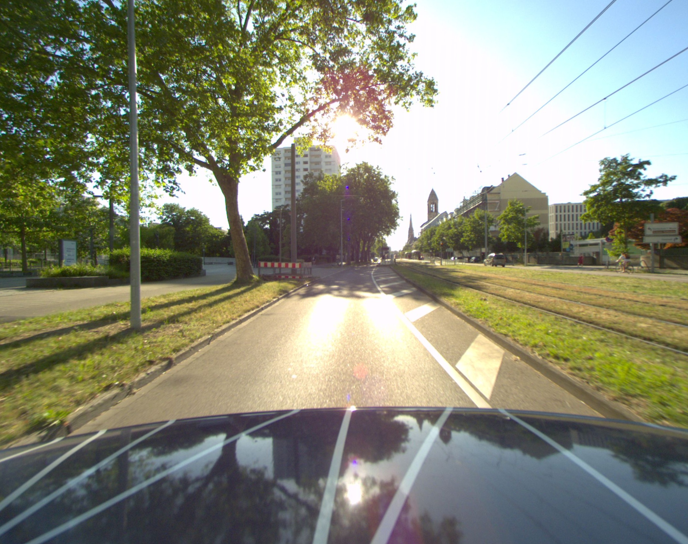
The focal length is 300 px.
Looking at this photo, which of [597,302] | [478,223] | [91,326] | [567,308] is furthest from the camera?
[478,223]

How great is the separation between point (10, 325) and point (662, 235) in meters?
36.1

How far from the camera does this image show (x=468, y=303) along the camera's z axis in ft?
28.2

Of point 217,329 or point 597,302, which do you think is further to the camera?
point 597,302

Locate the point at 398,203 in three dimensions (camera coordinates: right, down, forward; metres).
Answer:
(11.46, -14.41, 61.30)

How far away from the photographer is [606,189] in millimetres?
25575

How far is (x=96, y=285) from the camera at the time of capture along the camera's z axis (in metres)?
13.0

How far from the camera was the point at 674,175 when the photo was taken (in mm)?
22626

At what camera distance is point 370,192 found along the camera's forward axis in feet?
149

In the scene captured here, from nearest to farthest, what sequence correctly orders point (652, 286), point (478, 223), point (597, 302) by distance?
point (597, 302)
point (652, 286)
point (478, 223)

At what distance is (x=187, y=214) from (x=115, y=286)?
2748 inches

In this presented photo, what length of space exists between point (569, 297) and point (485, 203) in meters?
71.0

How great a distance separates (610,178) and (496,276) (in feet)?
56.6

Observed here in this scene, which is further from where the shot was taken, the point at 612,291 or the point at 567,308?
the point at 612,291

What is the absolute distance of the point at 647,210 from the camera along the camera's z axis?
77.6ft

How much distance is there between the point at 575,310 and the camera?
7377 mm

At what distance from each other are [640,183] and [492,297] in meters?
25.5

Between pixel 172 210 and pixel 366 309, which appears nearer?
pixel 366 309

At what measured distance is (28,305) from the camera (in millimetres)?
9072

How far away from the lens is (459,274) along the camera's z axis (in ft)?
72.3

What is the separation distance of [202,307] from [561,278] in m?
19.1

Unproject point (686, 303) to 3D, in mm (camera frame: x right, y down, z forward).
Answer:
(9640, 882, 8146)

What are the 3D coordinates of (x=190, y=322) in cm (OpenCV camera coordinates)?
(-351, 115, 688)
